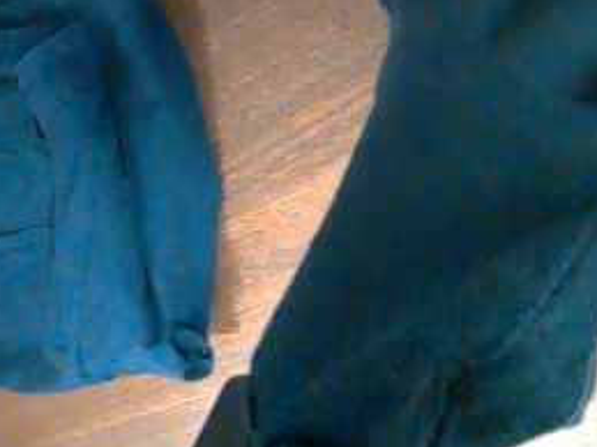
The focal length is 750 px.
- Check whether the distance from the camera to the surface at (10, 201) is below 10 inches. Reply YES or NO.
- NO
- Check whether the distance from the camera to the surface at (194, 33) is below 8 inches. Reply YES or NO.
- NO
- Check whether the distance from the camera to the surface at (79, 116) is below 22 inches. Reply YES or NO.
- YES
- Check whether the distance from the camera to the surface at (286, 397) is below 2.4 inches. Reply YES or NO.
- NO
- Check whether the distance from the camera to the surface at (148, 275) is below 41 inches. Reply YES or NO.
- YES
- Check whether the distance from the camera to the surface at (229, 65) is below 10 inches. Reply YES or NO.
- NO
